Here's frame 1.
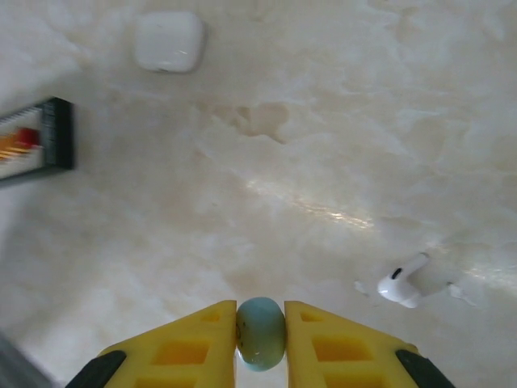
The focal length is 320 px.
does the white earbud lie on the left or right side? right
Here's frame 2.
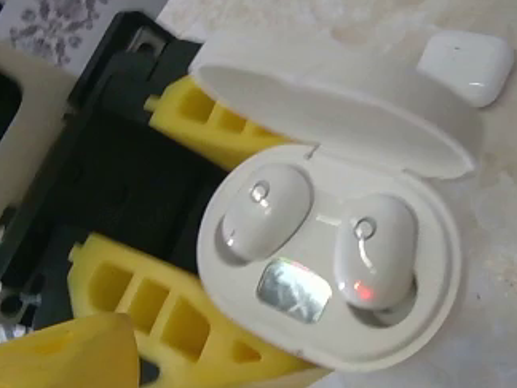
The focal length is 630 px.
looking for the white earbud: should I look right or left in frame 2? right
